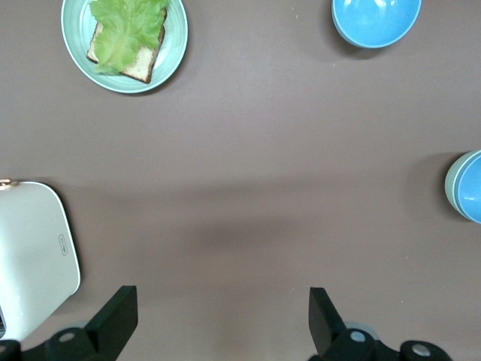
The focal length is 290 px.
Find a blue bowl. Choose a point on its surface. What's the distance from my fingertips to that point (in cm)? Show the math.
Where the fingertips would meet: at (224, 293), depth ~ 16.4 cm
Blue bowl: at (368, 22), depth ~ 47.8 cm
Forward = object depth - fingertip depth = 47.8 - 16.4 = 31.4 cm
Right of the fingertips ~ 21.9 cm
Down from the fingertips ~ -32.8 cm
Distance = sqrt(forward**2 + right**2 + down**2) = sqrt(31.4**2 + 21.9**2 + (-32.8)**2) = 50.4 cm
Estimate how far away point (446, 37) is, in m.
0.49
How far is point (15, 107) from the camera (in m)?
0.50
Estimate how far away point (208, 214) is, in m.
0.55
